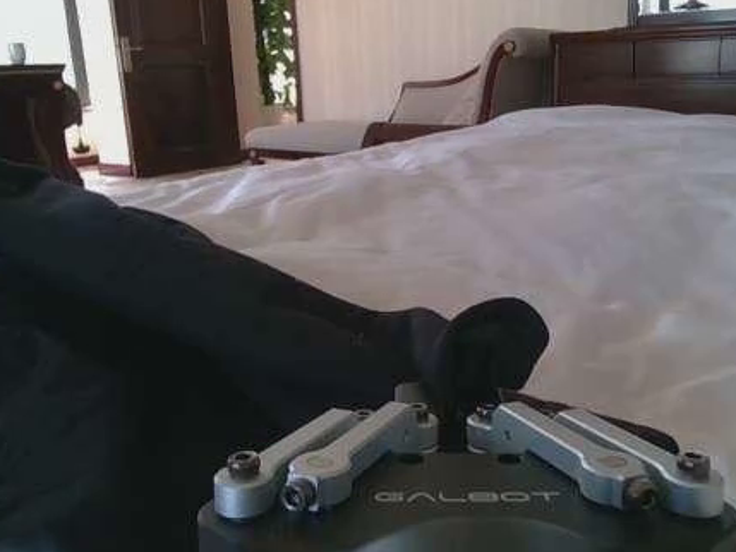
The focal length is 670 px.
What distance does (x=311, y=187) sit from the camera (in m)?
0.70

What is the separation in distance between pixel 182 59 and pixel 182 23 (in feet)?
0.86

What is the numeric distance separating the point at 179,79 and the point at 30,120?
1.89 metres

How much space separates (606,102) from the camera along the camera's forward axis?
299.3cm

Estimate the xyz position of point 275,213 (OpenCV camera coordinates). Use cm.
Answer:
(-8.5, -5.9, 62.8)

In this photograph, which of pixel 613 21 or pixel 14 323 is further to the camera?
pixel 613 21

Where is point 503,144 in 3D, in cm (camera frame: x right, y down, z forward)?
(20.1, -19.4, 97.5)

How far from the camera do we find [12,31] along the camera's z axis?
4.76 metres

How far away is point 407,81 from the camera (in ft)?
13.78

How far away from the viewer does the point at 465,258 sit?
0.50 meters

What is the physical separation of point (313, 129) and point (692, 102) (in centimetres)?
214.4

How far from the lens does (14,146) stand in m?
3.31

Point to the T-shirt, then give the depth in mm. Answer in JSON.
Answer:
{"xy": [110, 324], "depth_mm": 314}

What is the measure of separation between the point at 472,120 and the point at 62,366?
308.1 cm

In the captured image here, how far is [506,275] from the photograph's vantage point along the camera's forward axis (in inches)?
18.24

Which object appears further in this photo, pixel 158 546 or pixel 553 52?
pixel 553 52

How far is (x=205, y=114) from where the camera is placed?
5.25m

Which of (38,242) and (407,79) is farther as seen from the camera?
(407,79)
